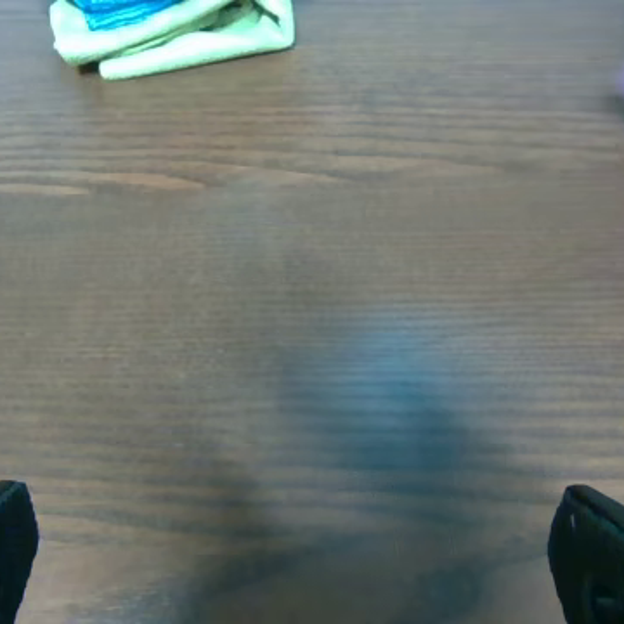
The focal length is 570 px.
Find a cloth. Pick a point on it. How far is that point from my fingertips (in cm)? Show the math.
Where the fingertips would meet: at (280, 512), depth ≈ 9.5 cm
Cloth: at (203, 32), depth ≈ 36.8 cm
Forward = object depth - fingertip depth = 36.8 - 9.5 = 27.3 cm
Right of the fingertips ≈ -5.3 cm
Down from the fingertips ≈ -21.9 cm
Total distance = sqrt(forward^2 + right^2 + down^2) = sqrt(27.3^2 + (-5.3)^2 + (-21.9)^2) = 35.4 cm
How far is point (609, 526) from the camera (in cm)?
7.9
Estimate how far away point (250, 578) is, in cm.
19.0
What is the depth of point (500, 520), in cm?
19.9
